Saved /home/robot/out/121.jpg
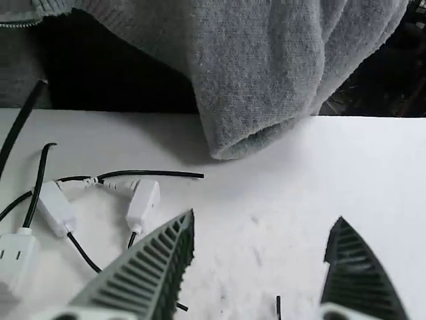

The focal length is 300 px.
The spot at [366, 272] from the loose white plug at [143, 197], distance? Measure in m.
0.253 m
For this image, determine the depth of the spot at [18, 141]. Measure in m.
0.380 m
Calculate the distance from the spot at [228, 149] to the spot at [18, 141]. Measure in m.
0.264 m
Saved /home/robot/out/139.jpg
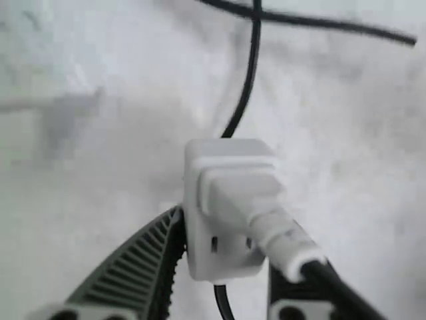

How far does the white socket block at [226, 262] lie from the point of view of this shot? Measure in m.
0.114 m
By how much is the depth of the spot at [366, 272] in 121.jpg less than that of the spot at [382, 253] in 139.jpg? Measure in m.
0.087 m
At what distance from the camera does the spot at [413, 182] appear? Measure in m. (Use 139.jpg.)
0.160 m
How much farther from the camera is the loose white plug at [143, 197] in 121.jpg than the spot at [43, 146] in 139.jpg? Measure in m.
0.154 m
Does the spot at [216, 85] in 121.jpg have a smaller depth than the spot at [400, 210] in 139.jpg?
No
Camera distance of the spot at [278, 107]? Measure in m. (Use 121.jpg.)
0.334 m
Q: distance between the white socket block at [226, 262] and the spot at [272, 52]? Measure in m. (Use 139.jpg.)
0.092 m
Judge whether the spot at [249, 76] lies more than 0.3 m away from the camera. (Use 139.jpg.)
No
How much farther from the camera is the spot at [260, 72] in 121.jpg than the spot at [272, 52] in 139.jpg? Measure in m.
0.187 m
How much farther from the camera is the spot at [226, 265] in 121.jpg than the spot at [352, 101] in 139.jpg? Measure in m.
0.151 m
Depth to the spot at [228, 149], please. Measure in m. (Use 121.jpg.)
0.368 m
